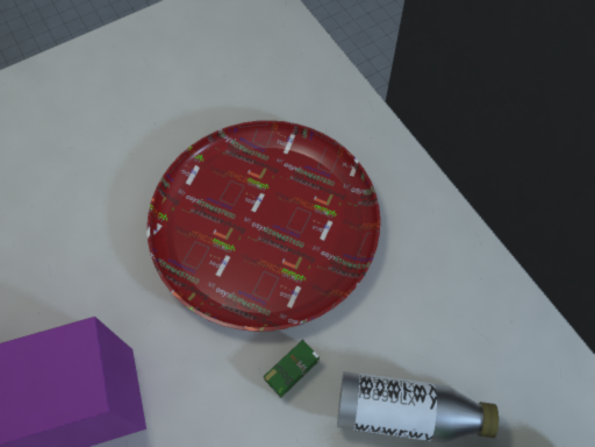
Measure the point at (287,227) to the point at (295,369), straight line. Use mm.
about 159 mm
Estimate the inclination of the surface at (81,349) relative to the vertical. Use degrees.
about 90 degrees
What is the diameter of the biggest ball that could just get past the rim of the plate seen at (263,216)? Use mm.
about 244 mm
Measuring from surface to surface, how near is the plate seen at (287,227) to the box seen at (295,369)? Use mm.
about 14 mm
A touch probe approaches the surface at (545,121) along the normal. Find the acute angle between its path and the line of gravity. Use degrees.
about 90 degrees
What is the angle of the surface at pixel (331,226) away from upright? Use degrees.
about 90 degrees
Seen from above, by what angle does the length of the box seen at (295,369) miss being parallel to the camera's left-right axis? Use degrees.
about 43 degrees
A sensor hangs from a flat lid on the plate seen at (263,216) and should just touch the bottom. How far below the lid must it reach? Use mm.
about 20 mm
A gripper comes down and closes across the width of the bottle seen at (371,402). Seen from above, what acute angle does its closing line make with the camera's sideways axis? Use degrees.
about 80 degrees
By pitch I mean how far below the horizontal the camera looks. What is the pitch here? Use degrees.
about 64 degrees
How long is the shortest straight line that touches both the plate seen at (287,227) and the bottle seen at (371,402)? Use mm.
about 58 mm
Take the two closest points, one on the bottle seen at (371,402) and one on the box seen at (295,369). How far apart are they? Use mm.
about 27 mm
